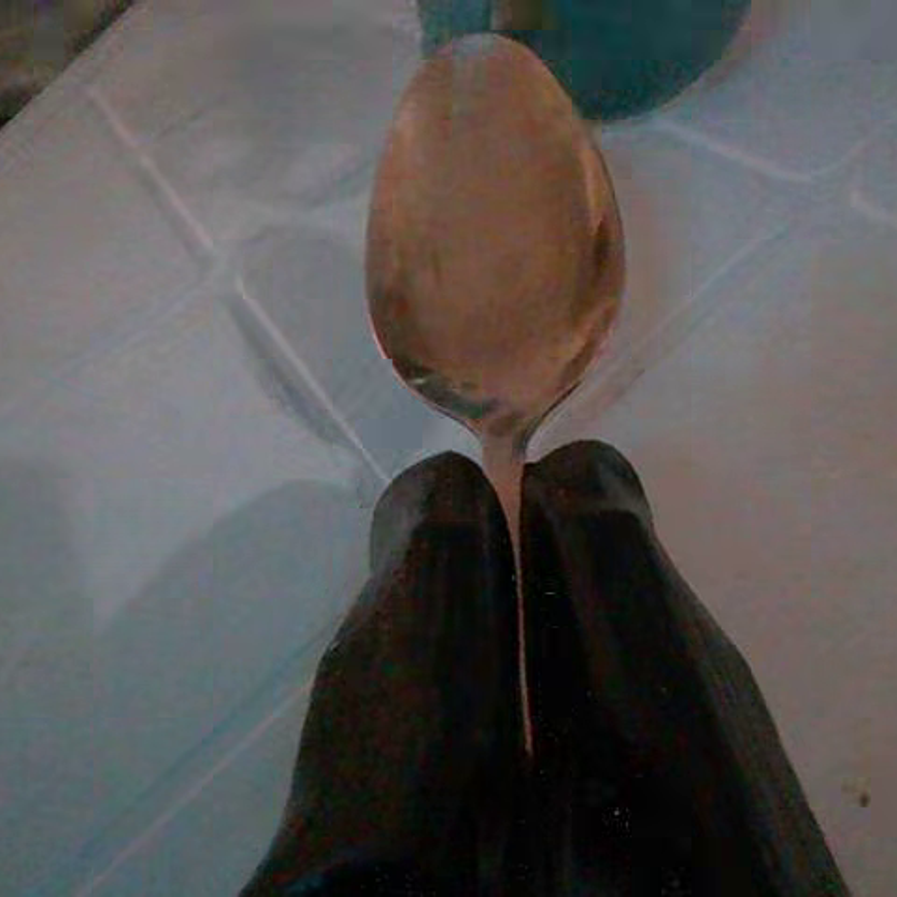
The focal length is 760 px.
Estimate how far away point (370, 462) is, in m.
0.136
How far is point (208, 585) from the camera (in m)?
0.128
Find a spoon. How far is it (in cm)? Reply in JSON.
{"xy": [496, 228], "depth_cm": 11.5}
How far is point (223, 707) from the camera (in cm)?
11.3
